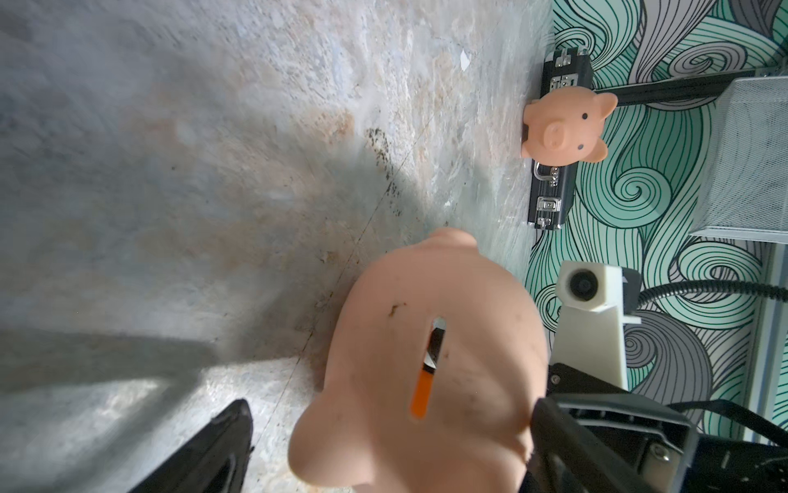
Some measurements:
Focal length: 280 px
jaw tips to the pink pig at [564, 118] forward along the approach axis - 35.5 cm
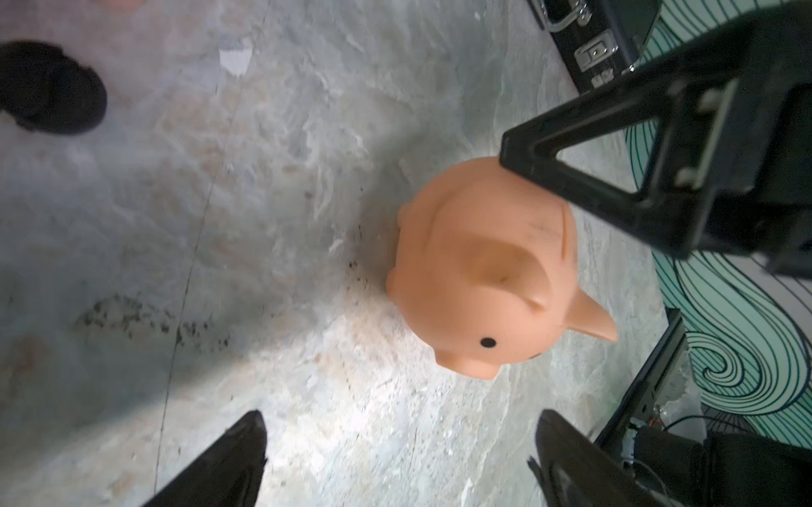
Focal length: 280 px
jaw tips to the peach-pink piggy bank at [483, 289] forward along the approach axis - 4.6 cm
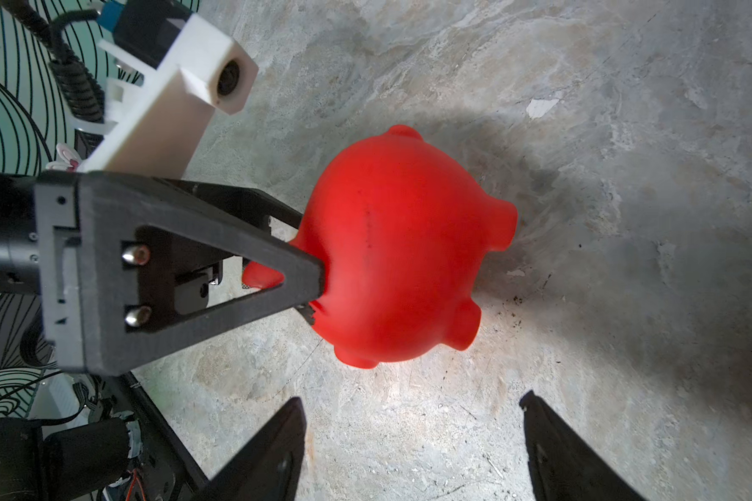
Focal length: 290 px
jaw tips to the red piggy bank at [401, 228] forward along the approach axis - 5.0 cm
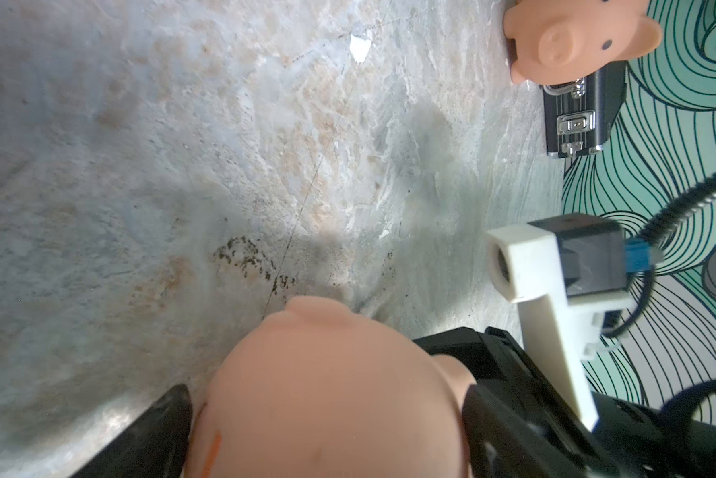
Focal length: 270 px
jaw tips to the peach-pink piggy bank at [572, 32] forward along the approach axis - 24.0 cm
